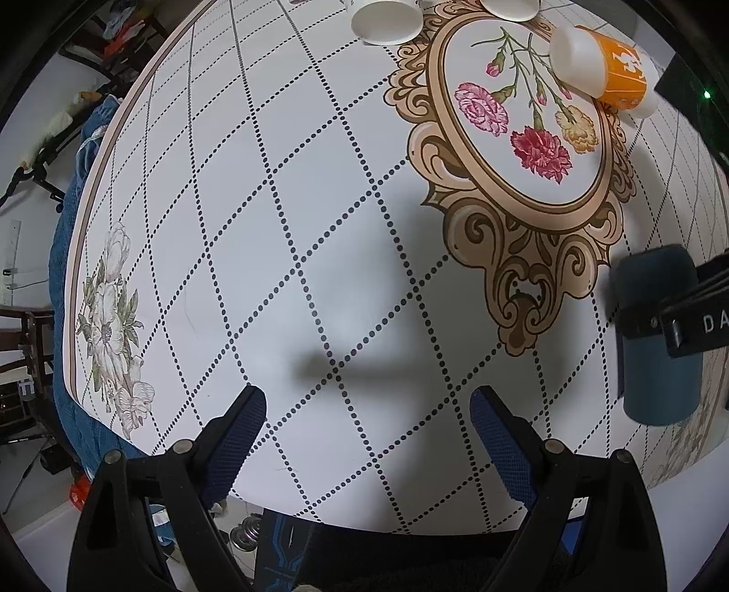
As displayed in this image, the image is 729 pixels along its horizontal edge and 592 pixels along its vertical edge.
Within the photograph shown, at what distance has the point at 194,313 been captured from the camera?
0.167 metres

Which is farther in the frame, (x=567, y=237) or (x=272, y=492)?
(x=272, y=492)

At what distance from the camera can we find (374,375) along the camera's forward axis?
6.19 inches

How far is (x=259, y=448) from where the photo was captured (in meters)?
0.165

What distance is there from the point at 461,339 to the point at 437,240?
0.191 ft

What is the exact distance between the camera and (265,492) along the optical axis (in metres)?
0.165

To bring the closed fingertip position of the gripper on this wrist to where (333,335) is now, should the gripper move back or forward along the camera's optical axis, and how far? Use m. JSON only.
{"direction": "forward", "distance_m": 0.028}

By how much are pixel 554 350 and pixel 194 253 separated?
24.9 centimetres

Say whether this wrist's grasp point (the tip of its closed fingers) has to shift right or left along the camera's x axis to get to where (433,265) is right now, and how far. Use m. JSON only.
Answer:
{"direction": "right", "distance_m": 0.038}

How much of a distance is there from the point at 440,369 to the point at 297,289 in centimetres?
9.5

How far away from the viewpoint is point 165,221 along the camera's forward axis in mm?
168

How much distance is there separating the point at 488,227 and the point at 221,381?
19.7cm

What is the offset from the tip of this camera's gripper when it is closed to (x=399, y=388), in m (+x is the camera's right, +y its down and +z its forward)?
(0.019, 0.011, 0.026)

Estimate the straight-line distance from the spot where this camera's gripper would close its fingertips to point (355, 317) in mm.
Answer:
41

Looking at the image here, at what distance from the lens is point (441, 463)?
155 millimetres

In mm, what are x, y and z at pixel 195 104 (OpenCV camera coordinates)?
(-154, -185, 165)

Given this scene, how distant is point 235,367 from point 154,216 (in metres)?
0.143

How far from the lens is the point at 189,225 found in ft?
0.545

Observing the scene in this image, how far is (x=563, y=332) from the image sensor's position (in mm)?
147

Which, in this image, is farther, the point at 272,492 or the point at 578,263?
the point at 272,492

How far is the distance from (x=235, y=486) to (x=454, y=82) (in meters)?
0.347

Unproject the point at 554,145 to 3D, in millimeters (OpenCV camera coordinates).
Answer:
(136, -119, 142)

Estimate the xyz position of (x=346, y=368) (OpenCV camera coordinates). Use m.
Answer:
(-0.011, 0.034, 0.158)

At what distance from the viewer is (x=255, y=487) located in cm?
16.6
